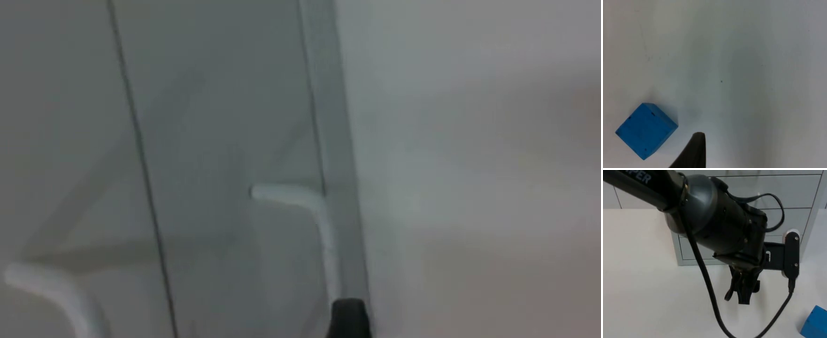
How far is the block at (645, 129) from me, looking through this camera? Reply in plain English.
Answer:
The depth is 261 millimeters.
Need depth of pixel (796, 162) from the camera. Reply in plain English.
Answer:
Pixel (796, 162) sits about 297 millimeters away.
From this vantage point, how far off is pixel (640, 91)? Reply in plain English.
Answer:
Roughly 313 millimeters.
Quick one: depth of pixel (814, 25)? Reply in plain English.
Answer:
Depth: 318 millimeters.
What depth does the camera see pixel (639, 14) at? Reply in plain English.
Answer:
It's 326 millimeters away.
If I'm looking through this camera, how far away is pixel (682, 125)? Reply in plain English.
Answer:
It's about 306 millimeters away.
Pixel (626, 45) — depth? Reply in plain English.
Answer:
About 321 millimeters from the camera.
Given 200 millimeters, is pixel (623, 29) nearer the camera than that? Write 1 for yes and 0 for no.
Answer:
0
